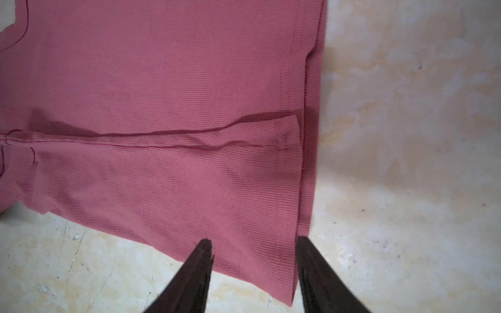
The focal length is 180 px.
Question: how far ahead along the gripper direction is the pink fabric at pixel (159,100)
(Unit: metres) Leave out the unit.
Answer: 0.112

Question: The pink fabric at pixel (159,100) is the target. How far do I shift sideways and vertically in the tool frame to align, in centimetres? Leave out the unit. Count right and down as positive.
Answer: -8.9, -5.4

